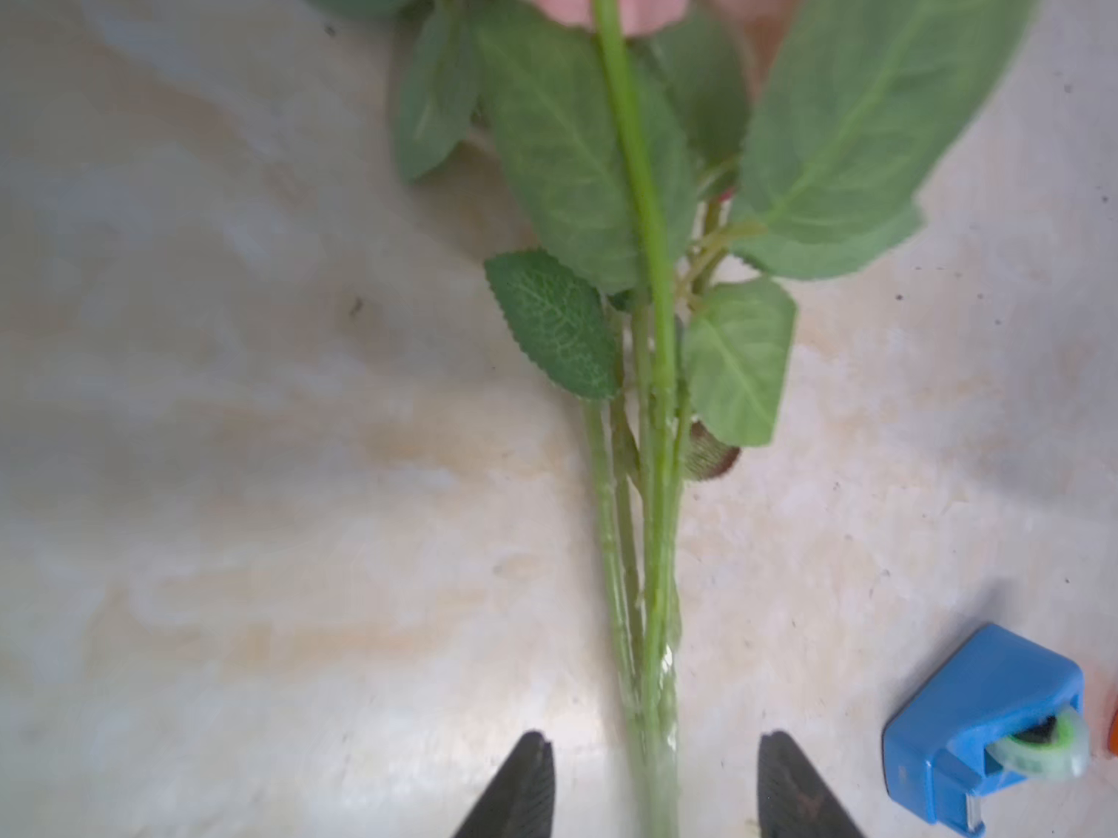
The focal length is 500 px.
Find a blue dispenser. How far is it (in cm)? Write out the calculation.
Pixel: (1003, 683)
Edge pixels: (911, 810), (1041, 646)
Span in the image = √((1041 − 911)² + (810 − 646)²) = 209 px
Physical span ≈ 11.6 cm
Depth = focal length × physical span ÷ span in the image = 500 × 11.6 ÷ 209 = 27.8 cm
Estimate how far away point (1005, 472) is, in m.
0.30
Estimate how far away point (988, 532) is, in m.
0.30
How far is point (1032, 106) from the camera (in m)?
0.26
